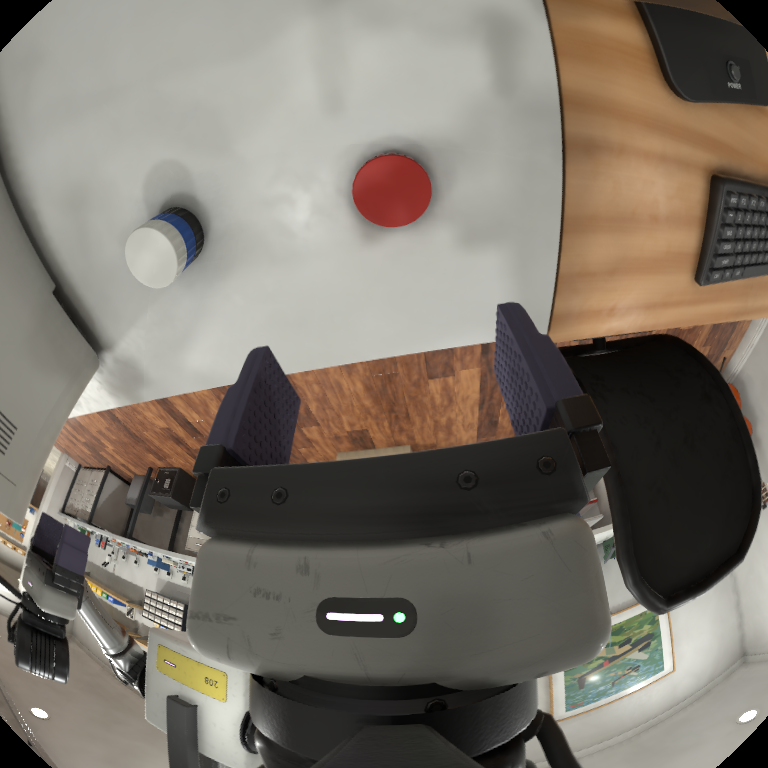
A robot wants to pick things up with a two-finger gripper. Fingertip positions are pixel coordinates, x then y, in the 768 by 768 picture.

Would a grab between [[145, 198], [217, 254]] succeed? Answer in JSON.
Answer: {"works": true}

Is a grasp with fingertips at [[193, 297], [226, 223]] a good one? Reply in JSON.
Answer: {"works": false, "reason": "slips"}

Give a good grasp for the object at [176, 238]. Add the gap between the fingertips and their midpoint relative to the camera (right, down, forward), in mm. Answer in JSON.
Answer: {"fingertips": [[147, 207], [193, 275]], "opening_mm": 75, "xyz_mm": [-174, -115, 188]}

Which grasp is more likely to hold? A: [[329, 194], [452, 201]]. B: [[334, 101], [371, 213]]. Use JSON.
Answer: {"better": "A", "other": "finger_hits_object"}

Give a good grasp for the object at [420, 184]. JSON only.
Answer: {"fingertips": [[338, 197], [445, 183]]}

